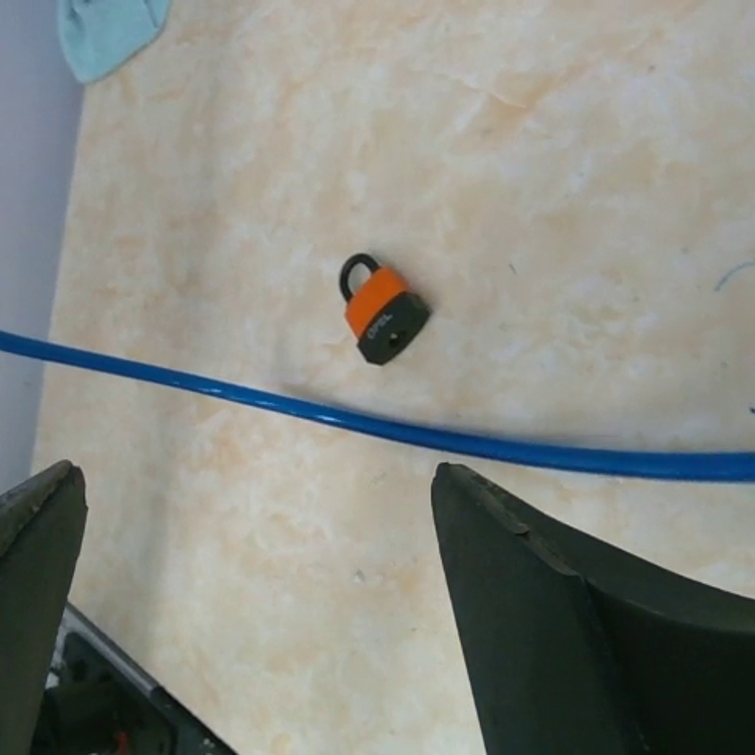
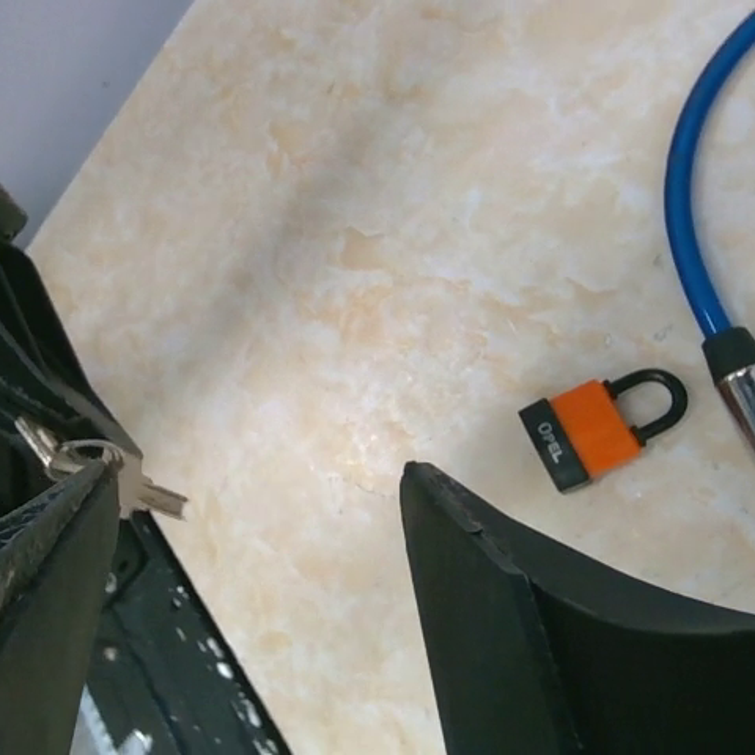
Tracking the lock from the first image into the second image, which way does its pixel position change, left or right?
right

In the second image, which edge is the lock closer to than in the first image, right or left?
right

